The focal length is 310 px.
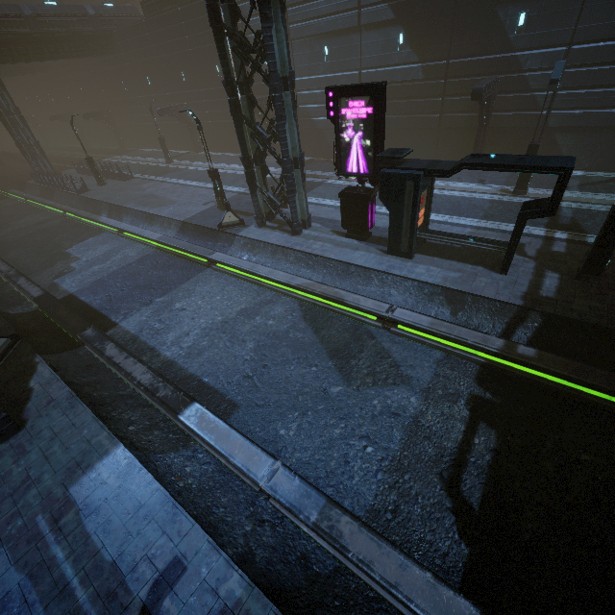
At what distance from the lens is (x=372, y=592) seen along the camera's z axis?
585cm

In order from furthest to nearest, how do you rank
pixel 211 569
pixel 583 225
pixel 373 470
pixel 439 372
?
1. pixel 583 225
2. pixel 439 372
3. pixel 373 470
4. pixel 211 569

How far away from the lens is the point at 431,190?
40.2 ft

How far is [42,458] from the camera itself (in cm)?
769

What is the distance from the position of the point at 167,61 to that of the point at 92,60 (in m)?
15.8

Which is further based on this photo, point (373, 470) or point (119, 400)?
point (119, 400)

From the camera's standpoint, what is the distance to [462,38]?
1802 centimetres

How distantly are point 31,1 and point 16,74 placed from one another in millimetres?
11522

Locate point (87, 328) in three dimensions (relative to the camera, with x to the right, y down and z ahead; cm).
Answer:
(-883, 83, 1236)

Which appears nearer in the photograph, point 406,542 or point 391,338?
point 406,542

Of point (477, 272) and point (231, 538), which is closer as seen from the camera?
point (231, 538)

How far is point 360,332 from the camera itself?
11.4 metres

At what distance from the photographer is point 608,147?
671 inches

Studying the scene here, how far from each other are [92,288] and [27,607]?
14.1 m

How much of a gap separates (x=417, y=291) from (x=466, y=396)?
4312 millimetres

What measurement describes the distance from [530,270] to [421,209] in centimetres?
459

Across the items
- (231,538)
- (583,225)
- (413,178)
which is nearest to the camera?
(231,538)

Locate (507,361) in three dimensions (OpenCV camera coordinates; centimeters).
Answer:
(608, 165, 933)

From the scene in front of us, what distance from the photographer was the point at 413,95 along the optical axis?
20844mm

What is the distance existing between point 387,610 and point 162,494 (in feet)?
16.3

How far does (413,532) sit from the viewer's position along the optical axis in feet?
21.4

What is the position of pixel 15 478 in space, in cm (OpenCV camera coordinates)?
(-700, 409, 738)

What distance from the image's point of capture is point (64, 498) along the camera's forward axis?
6.87 metres
